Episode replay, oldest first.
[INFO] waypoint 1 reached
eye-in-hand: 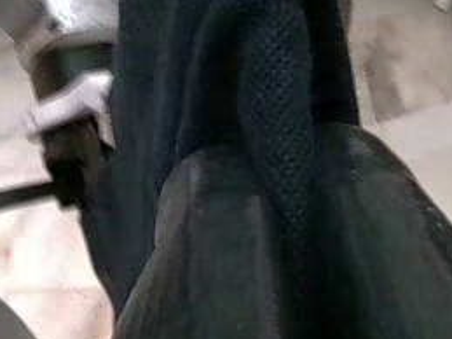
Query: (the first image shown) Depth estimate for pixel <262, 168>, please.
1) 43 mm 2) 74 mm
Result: 2
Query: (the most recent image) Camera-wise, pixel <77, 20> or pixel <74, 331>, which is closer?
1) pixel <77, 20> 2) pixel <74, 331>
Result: 1
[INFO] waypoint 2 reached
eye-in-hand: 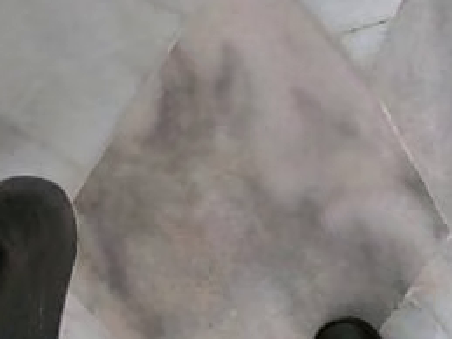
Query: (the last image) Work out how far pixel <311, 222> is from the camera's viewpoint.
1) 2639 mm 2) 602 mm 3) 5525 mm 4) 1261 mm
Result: 2
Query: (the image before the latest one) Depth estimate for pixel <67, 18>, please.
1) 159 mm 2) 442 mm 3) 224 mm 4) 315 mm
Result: 4
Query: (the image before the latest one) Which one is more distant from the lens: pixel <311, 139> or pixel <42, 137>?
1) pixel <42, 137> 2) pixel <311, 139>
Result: 1
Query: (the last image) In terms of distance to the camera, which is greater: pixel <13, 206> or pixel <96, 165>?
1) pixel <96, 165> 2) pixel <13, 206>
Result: 1
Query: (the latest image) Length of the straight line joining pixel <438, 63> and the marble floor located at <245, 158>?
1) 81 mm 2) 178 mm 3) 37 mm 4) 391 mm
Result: 2
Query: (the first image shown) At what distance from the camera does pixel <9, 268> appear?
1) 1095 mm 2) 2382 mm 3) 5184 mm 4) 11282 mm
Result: 1
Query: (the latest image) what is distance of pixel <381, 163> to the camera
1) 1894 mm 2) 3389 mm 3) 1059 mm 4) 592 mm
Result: 4
